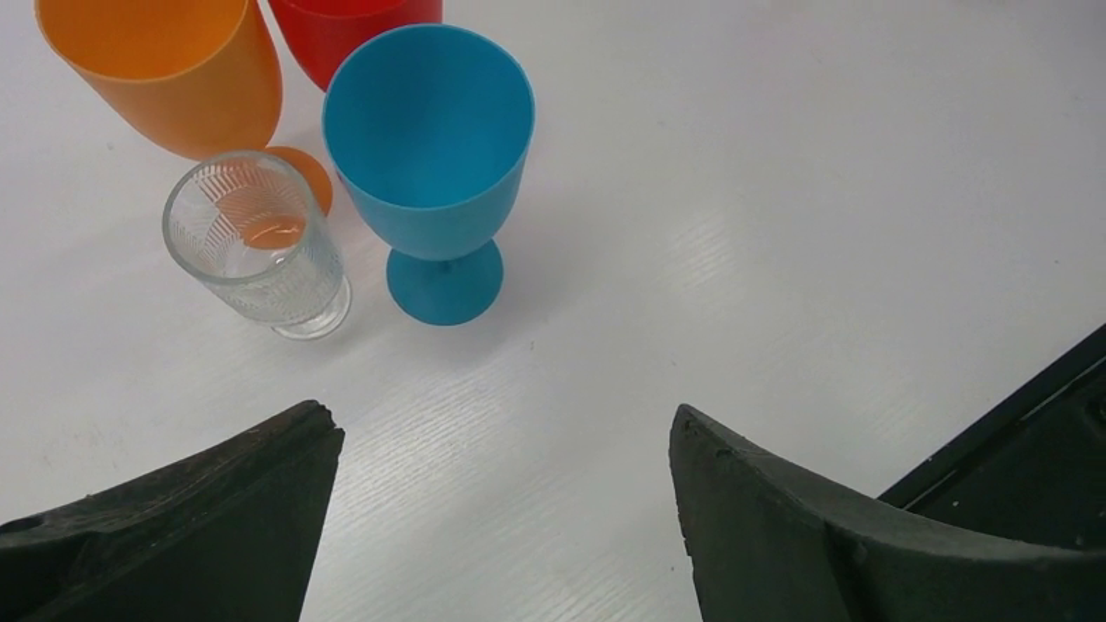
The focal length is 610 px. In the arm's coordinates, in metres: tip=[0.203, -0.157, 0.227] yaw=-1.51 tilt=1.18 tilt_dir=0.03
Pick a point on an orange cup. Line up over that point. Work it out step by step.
Orange cup: pixel (211, 70)
Going straight down, the gripper lands at: (493, 479)
Gap right in the picture ≈ -0.117 m
Gap up in the picture ≈ 0.146 m
Picture right, in the arm's axes = (cos(yaw), sin(yaw)) = (cos(-1.51), sin(-1.51)) = (0.061, -0.998)
Picture up, in the arm's axes = (-sin(yaw), cos(yaw)) = (0.998, 0.061)
Move = gap right × picture right + gap up × picture up = -0.117 × (0.061, -0.998) + 0.146 × (0.998, 0.061) = (0.139, 0.126) m
New position = tip + move = (0.203, -0.157) + (0.139, 0.126) = (0.342, -0.031) m
Length of the move = √(0.139² + 0.126²) = 0.188 m
Lined up to begin with (within 0.02 m)? 0.188 ≥ 0.02, so no
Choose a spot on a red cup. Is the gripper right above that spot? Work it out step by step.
Red cup: pixel (326, 27)
Going straight down, the gripper lands at: (493, 479)
Gap right in the picture ≈ -0.075 m
Gap up in the picture ≈ 0.171 m
Picture right, in the arm's axes = (cos(yaw), sin(yaw)) = (cos(-1.51), sin(-1.51)) = (0.061, -0.998)
Picture up, in the arm's axes = (-sin(yaw), cos(yaw)) = (0.998, 0.061)
Move = gap right × picture right + gap up × picture up = -0.075 × (0.061, -0.998) + 0.171 × (0.998, 0.061) = (0.166, 0.085) m
New position = tip + move = (0.203, -0.157) + (0.166, 0.085) = (0.369, -0.072) m
Length of the move = √(0.166² + 0.085²) = 0.186 m
Lined up (within 0.02 m)? 0.186 ≥ 0.02, so no
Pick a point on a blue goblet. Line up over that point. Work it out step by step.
Blue goblet: pixel (430, 106)
Going straight down, the gripper lands at: (493, 479)
Gap right in the picture ≈ -0.033 m
Gap up in the picture ≈ 0.159 m
Picture right, in the arm's axes = (cos(yaw), sin(yaw)) = (cos(-1.51), sin(-1.51)) = (0.061, -0.998)
Picture up, in the arm's axes = (-sin(yaw), cos(yaw)) = (0.998, 0.061)
Move = gap right × picture right + gap up × picture up = -0.033 × (0.061, -0.998) + 0.159 × (0.998, 0.061) = (0.157, 0.043) m
New position = tip + move = (0.203, -0.157) + (0.157, 0.043) = (0.360, -0.114) m
Length of the move = √(0.157² + 0.043²) = 0.163 m
Lined up to begin with (within 0.02 m)? 0.163 ≥ 0.02, so no
